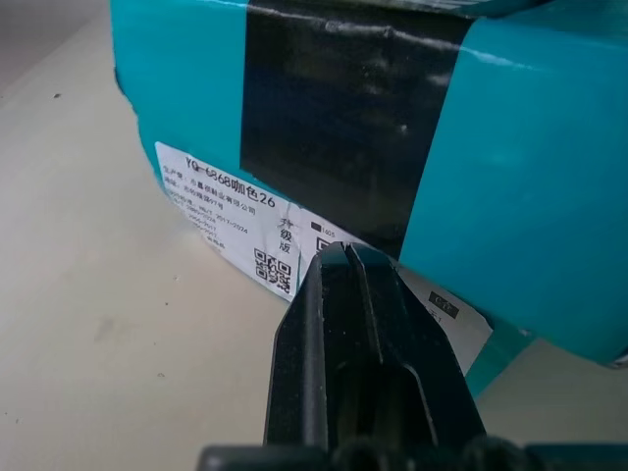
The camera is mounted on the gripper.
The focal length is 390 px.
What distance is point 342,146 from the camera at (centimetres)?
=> 7.5 cm
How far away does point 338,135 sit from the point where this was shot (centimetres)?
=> 7.5 cm
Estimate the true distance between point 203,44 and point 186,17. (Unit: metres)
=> 0.006 m
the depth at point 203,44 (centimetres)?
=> 8.2 cm
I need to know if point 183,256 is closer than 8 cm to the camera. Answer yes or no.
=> no
